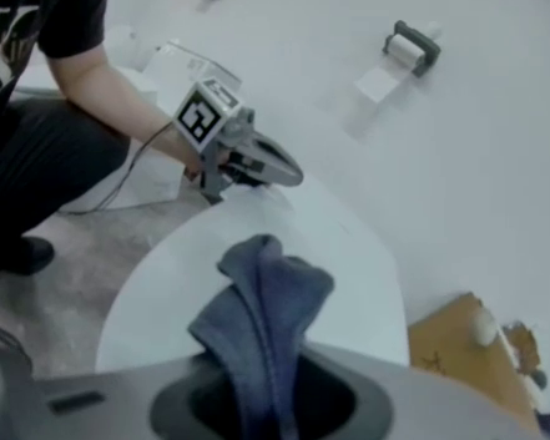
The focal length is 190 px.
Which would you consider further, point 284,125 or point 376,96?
point 284,125

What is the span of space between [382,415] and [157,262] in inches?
6.60

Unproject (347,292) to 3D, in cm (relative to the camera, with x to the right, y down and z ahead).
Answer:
(11.0, 10.6, 26.0)

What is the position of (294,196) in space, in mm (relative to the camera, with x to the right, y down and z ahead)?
(41, -49, 387)

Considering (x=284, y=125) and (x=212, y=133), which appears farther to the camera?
(x=284, y=125)

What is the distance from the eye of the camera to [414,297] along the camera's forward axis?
0.629 m

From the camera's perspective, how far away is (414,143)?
0.556m

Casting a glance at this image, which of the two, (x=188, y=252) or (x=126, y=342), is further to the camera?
(x=188, y=252)

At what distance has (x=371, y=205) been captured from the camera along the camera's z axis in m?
0.666

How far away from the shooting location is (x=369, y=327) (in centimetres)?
23.0

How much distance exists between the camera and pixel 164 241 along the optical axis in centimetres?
15.5

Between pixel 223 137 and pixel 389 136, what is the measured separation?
1.983 ft

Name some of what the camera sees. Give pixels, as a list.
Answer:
- paper holder [409,49]
- blue cloth [243,272]

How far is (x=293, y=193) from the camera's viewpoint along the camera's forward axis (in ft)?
1.291

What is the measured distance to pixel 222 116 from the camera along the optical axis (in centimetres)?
22.7

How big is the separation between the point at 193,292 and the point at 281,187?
0.281 metres

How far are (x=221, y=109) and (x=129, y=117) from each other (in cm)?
18.3

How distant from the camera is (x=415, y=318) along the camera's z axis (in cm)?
63.2
